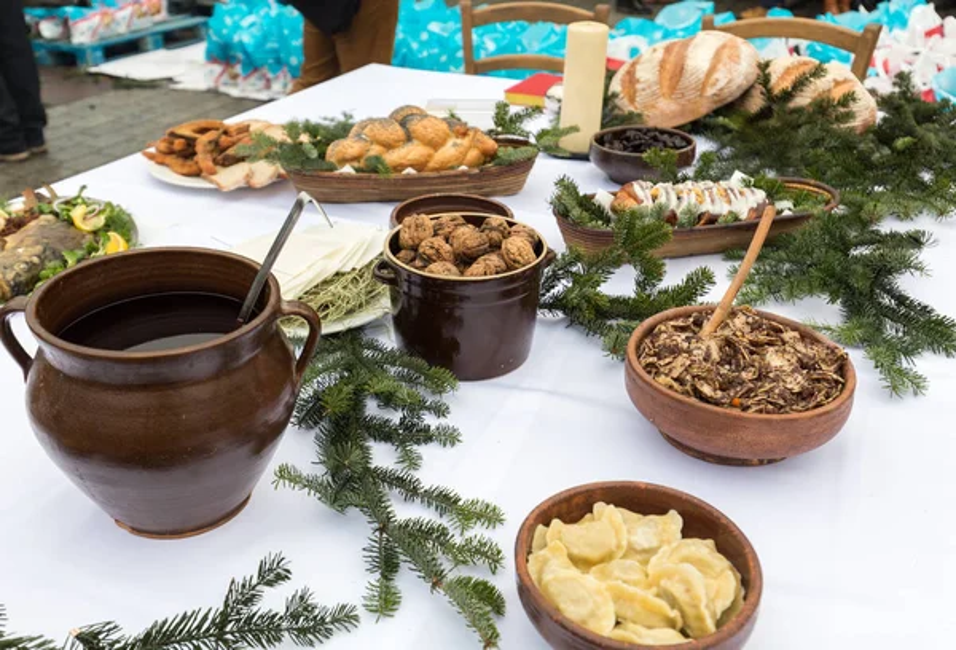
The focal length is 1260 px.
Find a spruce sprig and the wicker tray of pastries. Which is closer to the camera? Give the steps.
Spruce sprig: at (598, 268), depth ≈ 146.3 cm
Wicker tray of pastries: at (413, 161), depth ≈ 174.5 cm
Compare the depths: 146.3 < 174.5
Closer: spruce sprig
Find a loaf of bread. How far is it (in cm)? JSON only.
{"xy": [413, 144], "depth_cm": 176.2}
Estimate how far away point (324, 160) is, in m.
1.76
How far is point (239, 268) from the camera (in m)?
1.18
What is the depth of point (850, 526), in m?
1.21
